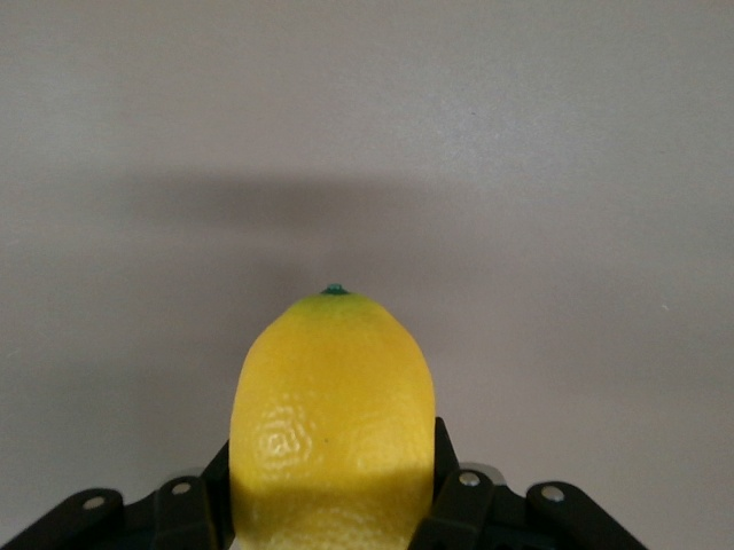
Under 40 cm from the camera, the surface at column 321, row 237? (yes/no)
Yes
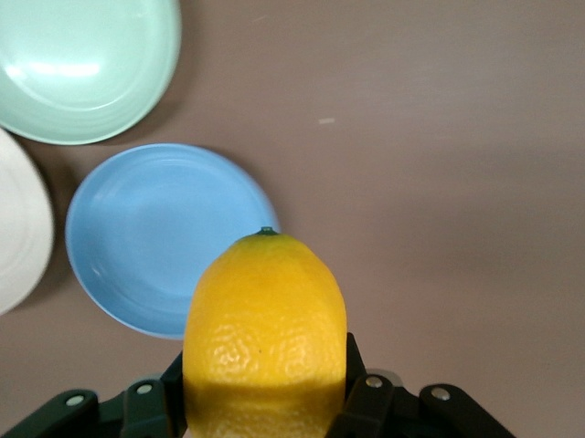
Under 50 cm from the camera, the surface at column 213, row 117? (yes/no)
Yes
